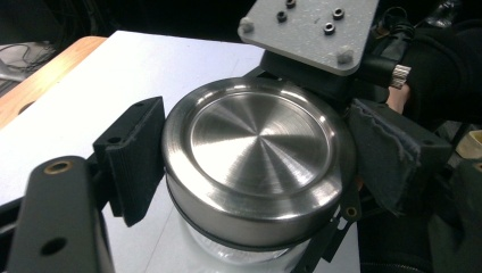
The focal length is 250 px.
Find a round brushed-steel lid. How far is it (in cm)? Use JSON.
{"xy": [258, 149], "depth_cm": 8.7}
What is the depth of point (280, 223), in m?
0.073
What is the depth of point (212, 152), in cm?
8.6
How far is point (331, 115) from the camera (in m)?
0.100
